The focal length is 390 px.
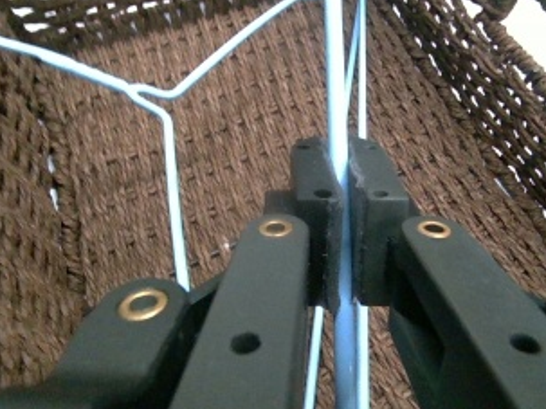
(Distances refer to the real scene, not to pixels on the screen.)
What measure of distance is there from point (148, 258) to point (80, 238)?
1.50 inches

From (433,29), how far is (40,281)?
0.261 meters

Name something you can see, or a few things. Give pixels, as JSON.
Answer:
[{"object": "hanger", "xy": [336, 71]}]

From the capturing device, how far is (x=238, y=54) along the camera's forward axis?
26.9 cm

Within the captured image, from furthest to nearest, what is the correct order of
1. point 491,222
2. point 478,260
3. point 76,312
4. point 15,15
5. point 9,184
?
1. point 15,15
2. point 491,222
3. point 76,312
4. point 9,184
5. point 478,260

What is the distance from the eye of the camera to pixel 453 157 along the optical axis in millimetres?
237

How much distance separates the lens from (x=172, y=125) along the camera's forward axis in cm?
24.1

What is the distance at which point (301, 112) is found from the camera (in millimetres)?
250

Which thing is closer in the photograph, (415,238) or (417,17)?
(415,238)

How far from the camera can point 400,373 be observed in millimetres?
184

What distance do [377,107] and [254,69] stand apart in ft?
0.281

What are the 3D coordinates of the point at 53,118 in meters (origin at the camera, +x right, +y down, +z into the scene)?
(-0.129, -0.051, 0.241)

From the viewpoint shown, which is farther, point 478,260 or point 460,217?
point 460,217

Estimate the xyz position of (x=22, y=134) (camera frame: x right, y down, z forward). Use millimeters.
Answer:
(-123, -35, 204)

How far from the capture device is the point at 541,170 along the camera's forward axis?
20.3 centimetres

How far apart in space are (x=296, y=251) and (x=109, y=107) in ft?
0.716

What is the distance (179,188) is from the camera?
22.6 cm

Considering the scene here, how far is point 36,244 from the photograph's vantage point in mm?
175
